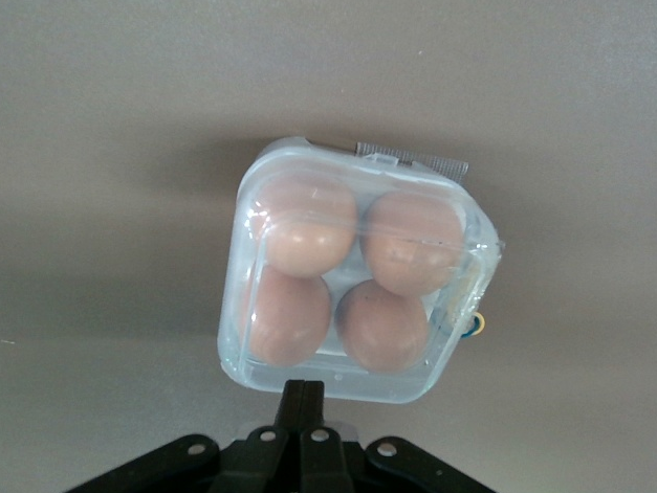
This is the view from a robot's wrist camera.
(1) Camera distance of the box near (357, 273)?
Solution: ~185 mm.
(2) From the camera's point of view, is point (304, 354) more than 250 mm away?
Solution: No.
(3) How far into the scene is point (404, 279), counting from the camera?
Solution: ~162 mm.
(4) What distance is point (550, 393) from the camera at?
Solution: ~276 mm.
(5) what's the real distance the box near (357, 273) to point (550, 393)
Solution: ~189 mm.
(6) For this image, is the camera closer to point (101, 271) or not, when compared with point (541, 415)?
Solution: Yes.
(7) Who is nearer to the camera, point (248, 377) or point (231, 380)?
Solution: Point (248, 377).
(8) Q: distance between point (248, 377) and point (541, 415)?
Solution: ~220 mm.
